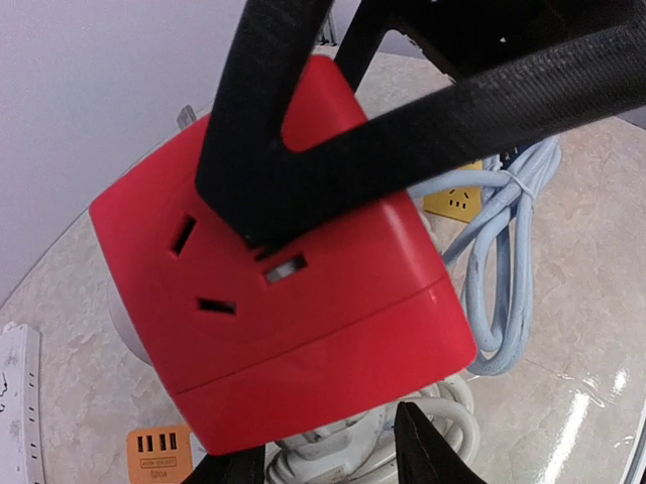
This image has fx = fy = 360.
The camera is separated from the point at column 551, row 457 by 7 inches.
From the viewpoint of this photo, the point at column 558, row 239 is 12 inches away.
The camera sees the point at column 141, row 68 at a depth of 18 inches.
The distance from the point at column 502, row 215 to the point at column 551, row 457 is 8 inches.
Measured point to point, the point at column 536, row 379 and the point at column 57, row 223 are 24 inches apart.
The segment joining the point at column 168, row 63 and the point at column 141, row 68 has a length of 2 inches.
